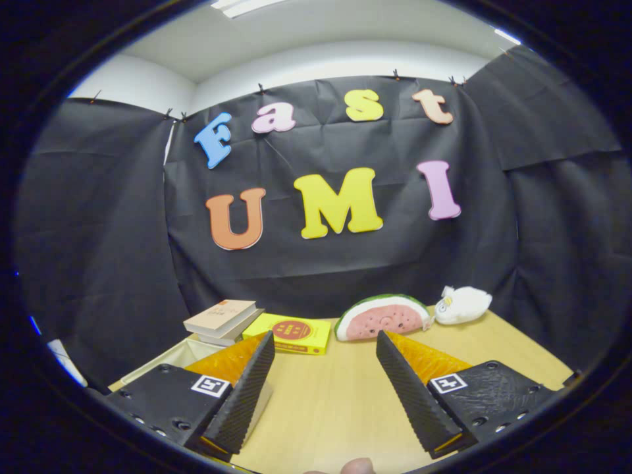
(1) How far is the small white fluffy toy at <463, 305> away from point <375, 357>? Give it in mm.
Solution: My estimate is 336 mm.
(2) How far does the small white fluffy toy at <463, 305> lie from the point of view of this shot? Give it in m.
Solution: The camera is 0.519 m from the small white fluffy toy at <463, 305>.
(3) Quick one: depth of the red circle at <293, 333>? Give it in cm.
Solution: That's 60.0 cm.
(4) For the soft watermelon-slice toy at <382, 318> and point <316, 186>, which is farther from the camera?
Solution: The farther one is point <316, 186>.
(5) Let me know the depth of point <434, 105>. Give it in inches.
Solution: Roughly 30.6 in.
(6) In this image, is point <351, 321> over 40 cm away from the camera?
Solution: Yes.
